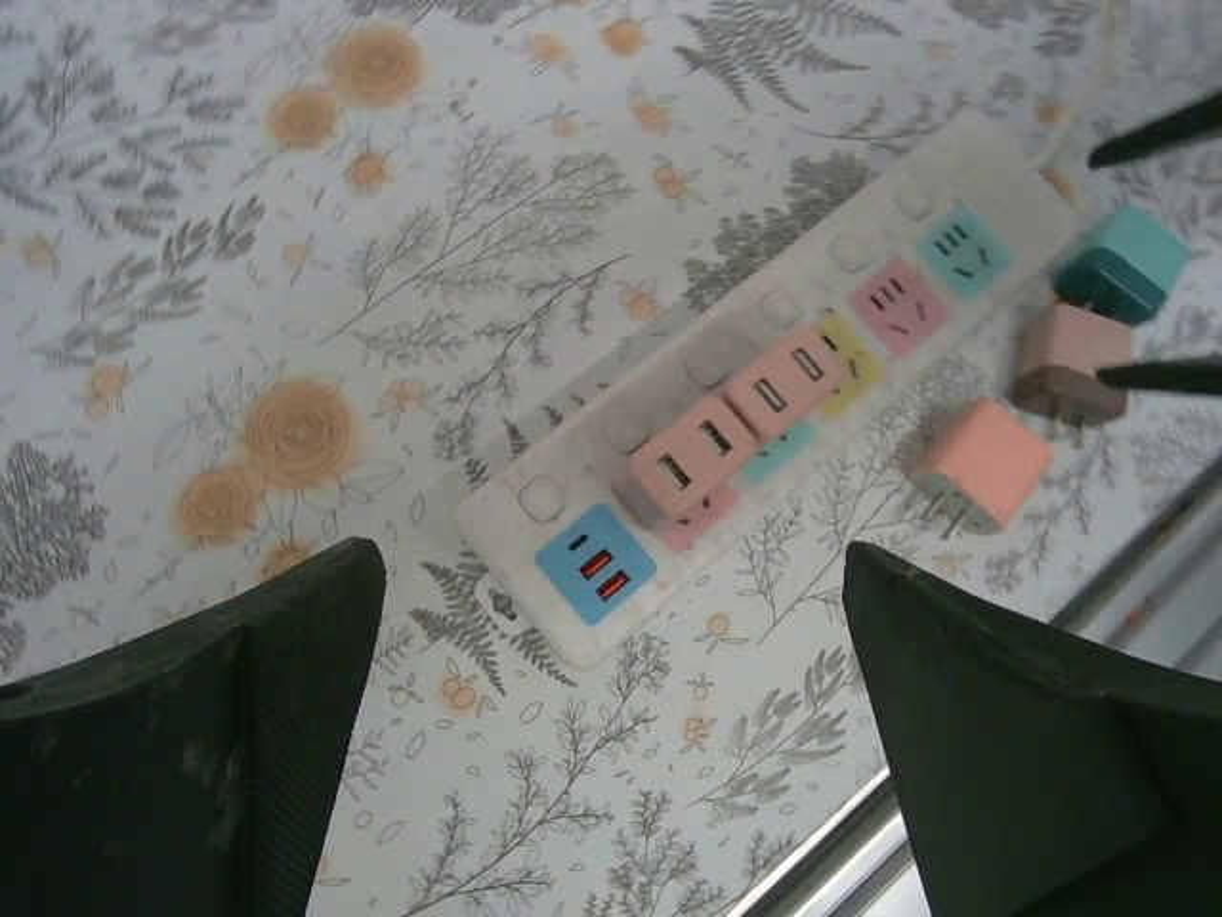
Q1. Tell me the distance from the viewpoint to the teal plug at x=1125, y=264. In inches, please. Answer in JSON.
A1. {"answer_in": 13.3}

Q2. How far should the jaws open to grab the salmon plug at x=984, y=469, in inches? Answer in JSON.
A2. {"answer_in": 1.7}

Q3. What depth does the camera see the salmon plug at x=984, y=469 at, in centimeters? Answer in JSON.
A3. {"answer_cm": 30.9}

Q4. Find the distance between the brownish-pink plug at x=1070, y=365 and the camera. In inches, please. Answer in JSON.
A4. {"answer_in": 12.8}

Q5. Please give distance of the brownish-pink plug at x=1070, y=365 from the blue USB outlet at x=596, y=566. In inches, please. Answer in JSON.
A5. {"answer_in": 8.9}

